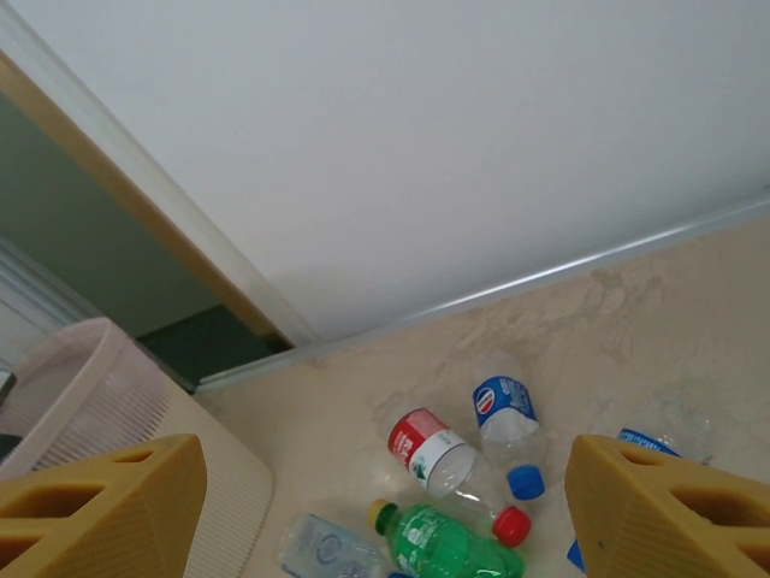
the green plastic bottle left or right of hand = right
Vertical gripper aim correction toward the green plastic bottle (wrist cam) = down
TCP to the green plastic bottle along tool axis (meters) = 0.190
